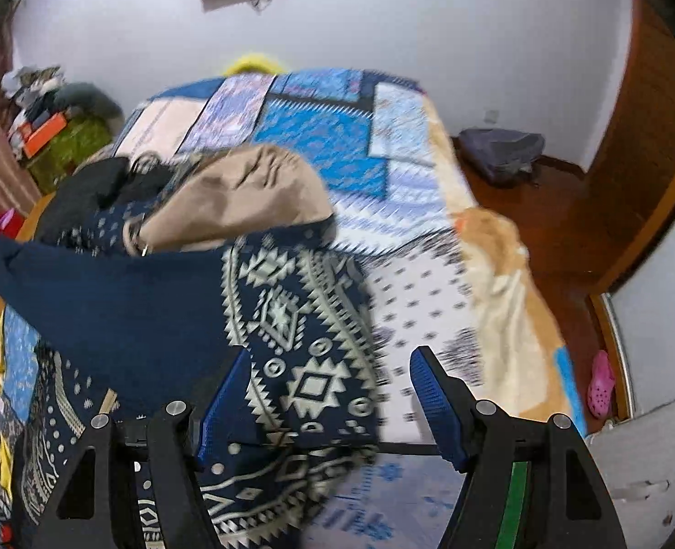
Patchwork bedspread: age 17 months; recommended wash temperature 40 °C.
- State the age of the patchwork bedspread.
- The patchwork bedspread is 17 months old.
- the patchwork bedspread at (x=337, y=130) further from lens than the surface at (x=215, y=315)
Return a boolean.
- true
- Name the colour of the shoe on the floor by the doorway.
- pink
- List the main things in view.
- bed, patchwork bedspread, navy patterned garment, beige cloth, dark bag on the floor, pink shoe, pile of clothes, two gripper jaws
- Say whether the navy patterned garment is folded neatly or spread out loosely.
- spread out loosely
